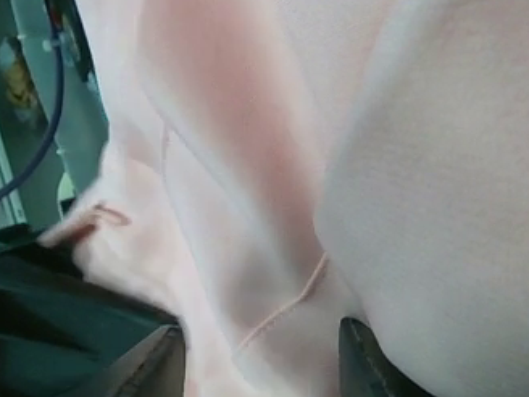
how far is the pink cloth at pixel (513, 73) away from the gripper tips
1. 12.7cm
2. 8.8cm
2

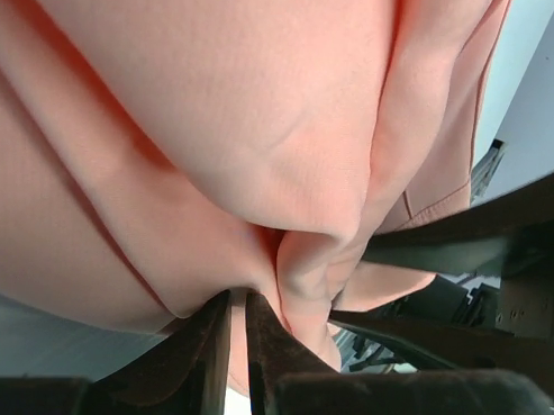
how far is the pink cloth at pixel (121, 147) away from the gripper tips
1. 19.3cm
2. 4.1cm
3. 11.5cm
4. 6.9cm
4

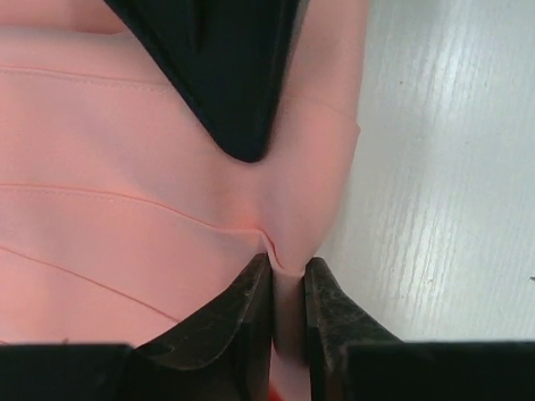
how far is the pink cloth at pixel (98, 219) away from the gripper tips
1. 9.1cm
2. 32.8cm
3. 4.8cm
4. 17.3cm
1

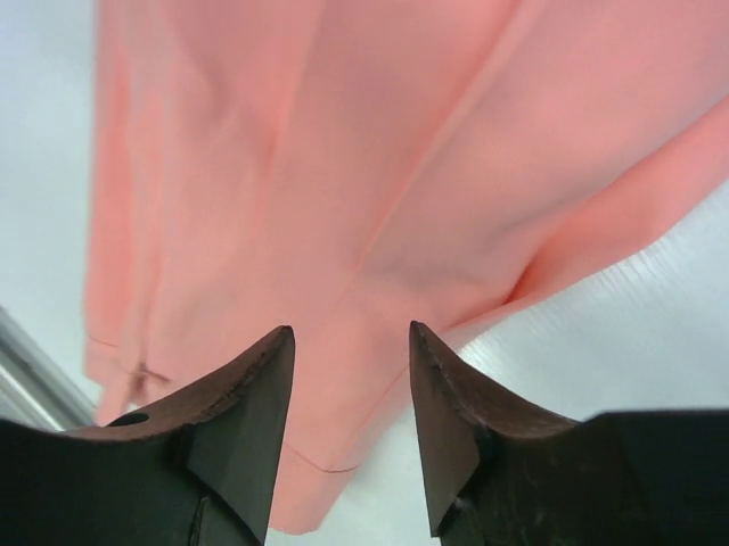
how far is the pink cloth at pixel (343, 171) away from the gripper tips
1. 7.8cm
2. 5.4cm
1

